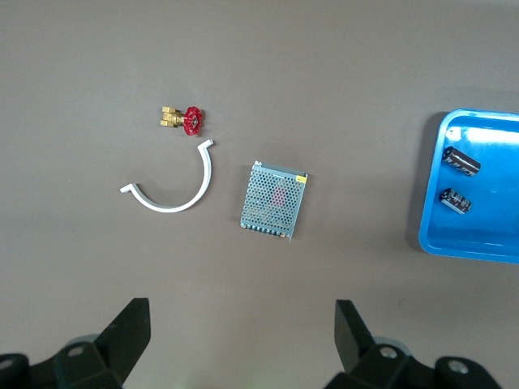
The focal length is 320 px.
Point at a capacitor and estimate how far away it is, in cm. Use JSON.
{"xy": [452, 157], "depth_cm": 55.0}
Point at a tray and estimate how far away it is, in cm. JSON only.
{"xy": [485, 232], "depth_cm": 59.6}
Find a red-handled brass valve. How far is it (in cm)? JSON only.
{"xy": [173, 117], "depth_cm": 56.7}
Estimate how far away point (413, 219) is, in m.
0.601
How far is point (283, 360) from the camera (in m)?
0.659
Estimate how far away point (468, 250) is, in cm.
57.8
